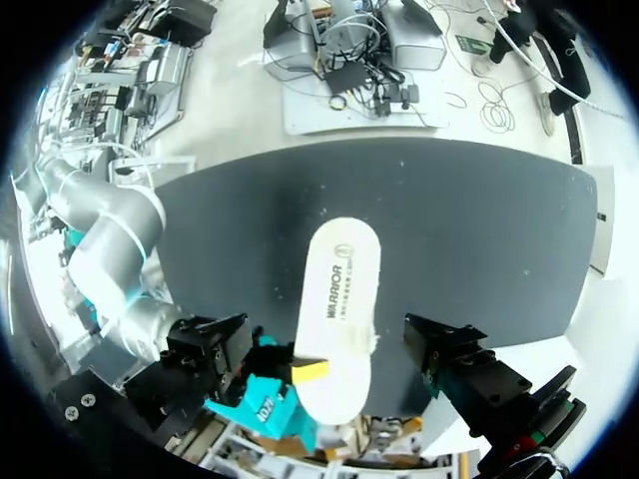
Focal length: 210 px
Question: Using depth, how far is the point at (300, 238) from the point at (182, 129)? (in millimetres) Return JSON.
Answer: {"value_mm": 1624}

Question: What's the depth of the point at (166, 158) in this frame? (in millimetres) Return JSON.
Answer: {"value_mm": 958}

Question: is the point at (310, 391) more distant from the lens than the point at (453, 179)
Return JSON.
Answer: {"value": false}

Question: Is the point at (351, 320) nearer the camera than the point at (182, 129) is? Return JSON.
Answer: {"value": true}

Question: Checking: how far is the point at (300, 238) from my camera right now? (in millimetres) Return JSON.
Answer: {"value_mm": 352}

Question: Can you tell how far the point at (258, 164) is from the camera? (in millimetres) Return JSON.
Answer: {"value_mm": 335}

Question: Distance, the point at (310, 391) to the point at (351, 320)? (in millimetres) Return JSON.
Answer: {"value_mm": 104}

